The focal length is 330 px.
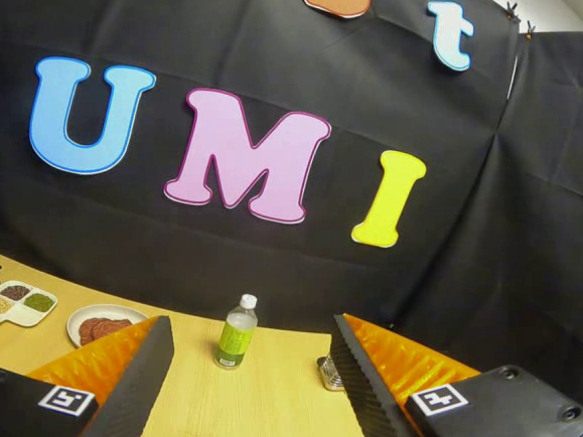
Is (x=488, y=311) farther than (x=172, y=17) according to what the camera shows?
Yes

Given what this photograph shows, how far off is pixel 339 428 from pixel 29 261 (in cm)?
93.6

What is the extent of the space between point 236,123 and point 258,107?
0.226ft

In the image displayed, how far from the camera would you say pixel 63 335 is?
0.54m

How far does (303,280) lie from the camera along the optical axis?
894 mm

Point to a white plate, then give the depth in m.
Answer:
(81, 318), 0.600 m

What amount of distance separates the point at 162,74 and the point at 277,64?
0.908ft

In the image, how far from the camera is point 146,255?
2.592ft

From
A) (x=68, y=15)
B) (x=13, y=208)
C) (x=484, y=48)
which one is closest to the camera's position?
(x=68, y=15)

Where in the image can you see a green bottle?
(238, 333)

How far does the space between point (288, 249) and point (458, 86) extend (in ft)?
2.41

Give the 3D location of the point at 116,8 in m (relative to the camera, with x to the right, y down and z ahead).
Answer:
(-0.428, -0.593, 0.573)

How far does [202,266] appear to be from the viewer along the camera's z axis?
82.6 cm

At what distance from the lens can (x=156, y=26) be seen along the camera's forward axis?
616mm

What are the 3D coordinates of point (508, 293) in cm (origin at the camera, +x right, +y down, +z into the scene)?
(67.0, 28.0, 83.2)

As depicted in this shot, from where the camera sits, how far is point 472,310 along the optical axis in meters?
0.91

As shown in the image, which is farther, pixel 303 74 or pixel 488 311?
pixel 488 311

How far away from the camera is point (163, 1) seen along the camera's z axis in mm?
597

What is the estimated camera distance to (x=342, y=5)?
0.70 m
